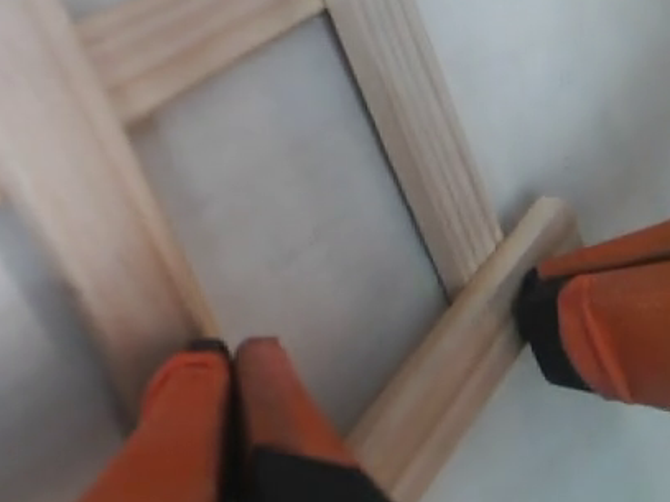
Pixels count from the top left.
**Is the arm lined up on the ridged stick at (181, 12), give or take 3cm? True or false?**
False

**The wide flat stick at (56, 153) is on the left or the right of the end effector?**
The wide flat stick at (56, 153)? left.

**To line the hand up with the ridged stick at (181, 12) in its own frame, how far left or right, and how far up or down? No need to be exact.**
The gripper should go 0.01m left and 0.05m up.

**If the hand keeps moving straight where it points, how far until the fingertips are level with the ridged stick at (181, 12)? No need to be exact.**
0.03m from the fingertips.

